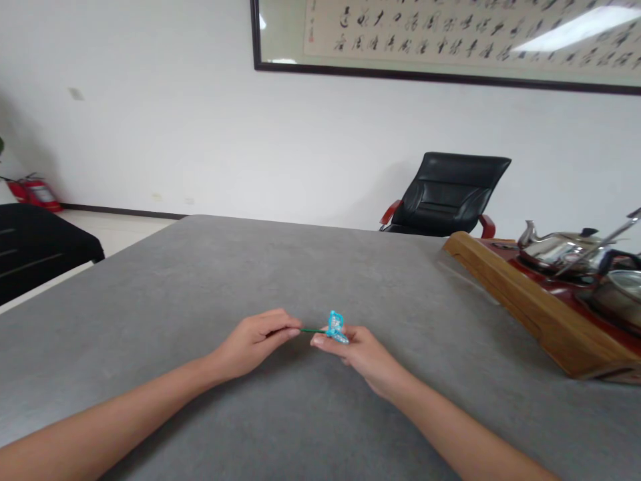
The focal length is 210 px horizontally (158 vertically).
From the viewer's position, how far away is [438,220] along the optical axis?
1.554 meters

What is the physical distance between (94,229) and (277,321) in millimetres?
3130

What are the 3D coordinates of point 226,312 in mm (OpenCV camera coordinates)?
(-174, 174, 372)

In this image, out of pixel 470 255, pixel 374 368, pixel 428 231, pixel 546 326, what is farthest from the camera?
pixel 428 231

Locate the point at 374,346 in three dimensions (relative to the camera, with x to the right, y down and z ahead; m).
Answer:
(0.070, 0.183, 0.275)

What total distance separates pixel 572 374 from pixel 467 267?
323 millimetres

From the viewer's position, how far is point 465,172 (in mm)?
1455

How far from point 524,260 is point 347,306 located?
20.19 inches

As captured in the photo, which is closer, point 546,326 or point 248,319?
point 248,319

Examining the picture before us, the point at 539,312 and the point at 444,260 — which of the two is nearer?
the point at 539,312

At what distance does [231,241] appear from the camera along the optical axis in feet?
2.062

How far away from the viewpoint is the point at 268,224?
0.801 m

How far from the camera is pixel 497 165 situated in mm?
1394

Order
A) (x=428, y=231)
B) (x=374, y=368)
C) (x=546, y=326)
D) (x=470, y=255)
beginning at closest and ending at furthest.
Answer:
(x=374, y=368)
(x=546, y=326)
(x=470, y=255)
(x=428, y=231)

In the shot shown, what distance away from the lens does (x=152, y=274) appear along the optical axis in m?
0.456

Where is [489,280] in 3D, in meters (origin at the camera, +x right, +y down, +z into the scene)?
(0.406, 0.126, 0.518)

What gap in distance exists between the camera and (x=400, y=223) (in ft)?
5.401

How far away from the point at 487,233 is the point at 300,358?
1387 mm

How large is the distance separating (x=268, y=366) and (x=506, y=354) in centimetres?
40.3

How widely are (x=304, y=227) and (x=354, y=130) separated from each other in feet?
5.785

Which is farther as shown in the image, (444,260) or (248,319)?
(444,260)

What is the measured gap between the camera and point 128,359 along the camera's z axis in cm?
29.0

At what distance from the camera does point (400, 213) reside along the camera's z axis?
1.650 meters
